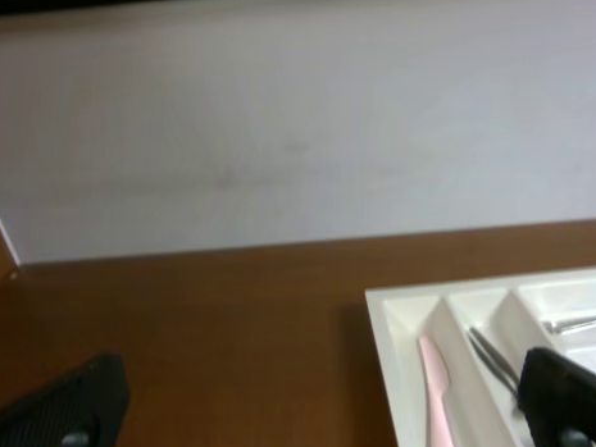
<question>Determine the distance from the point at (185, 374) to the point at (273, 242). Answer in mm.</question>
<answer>295 mm</answer>
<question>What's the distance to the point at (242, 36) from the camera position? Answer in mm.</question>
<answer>580 mm</answer>
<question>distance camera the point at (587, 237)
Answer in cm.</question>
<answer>63.0 cm</answer>
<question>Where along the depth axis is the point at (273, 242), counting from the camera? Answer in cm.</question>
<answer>73.3 cm</answer>
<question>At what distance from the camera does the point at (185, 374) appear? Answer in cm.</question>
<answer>49.0 cm</answer>
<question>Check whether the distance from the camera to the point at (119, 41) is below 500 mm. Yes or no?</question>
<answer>no</answer>
